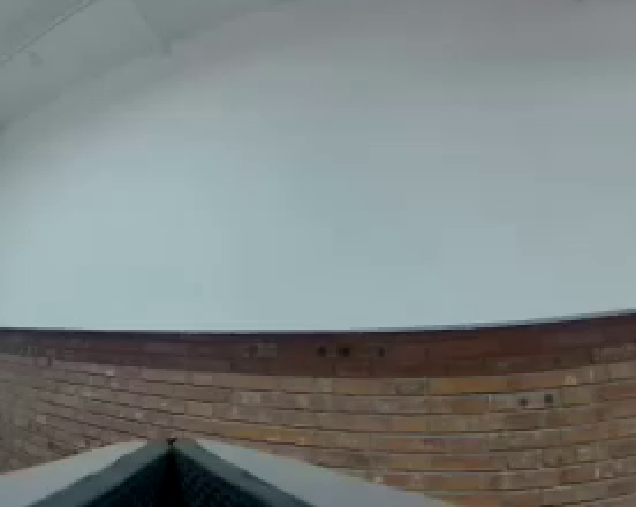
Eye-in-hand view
[INFO] camera distance pixel [74, 91] minus pixel [464, 70]: 0.53 metres.
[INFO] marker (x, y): Not in the image.
[INFO] pixel [24, 134] distance from lens: 1.84 metres.
[INFO] camera depth of the brick wall near [487, 415]: 1.05 metres.
